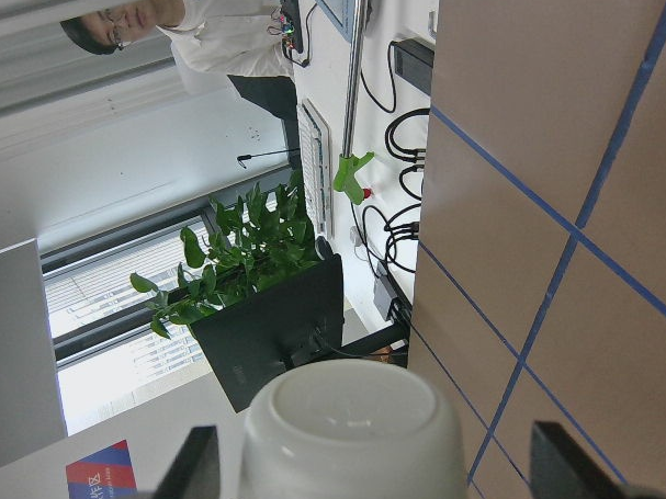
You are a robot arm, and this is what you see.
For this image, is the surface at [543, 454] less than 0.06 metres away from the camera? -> nope
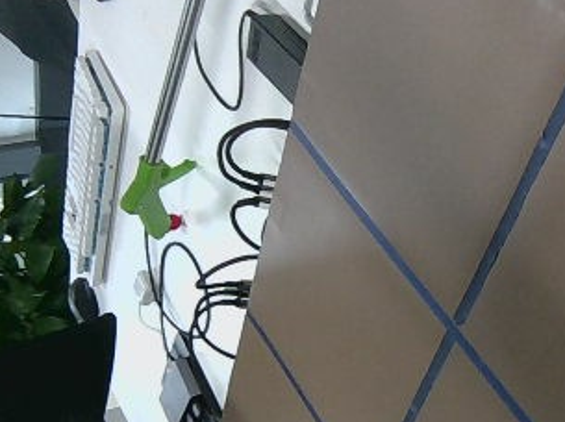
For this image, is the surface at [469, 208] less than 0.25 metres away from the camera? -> nope
